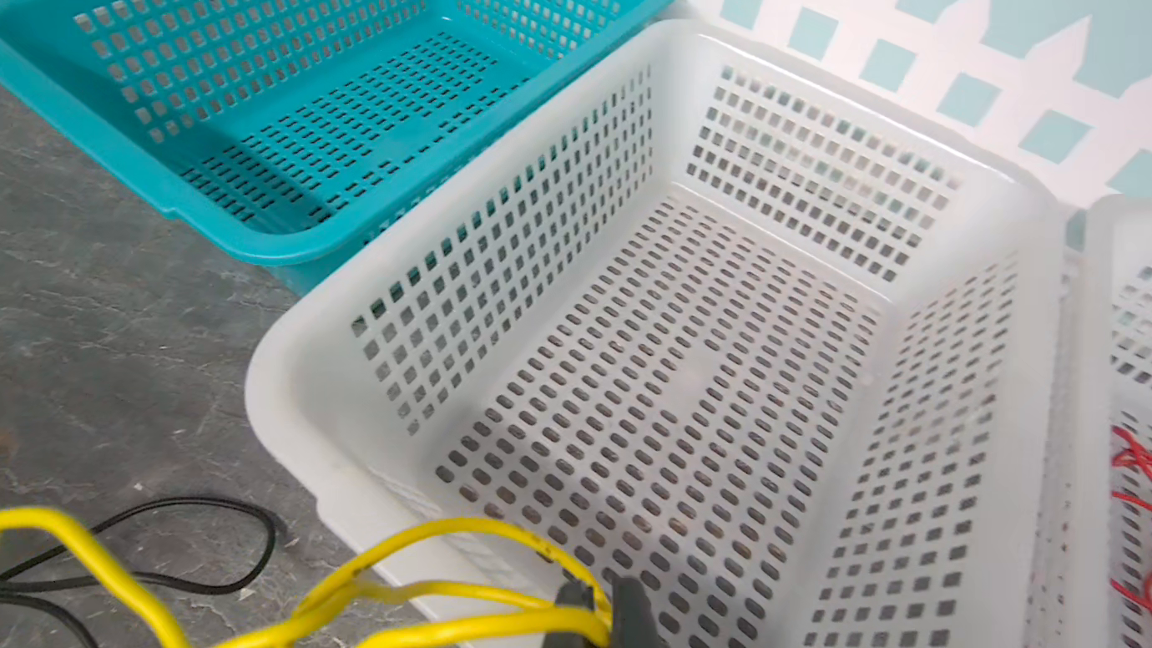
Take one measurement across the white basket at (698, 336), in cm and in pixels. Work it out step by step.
True size ~ 26.2 cm
Edge pixels: (441, 188), (1024, 593)
Size in the image = sqrt((1024 - 441)**2 + (593 - 188)**2) = 710 px
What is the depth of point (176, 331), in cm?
31.8
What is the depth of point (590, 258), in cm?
37.1
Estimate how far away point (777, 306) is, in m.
0.374
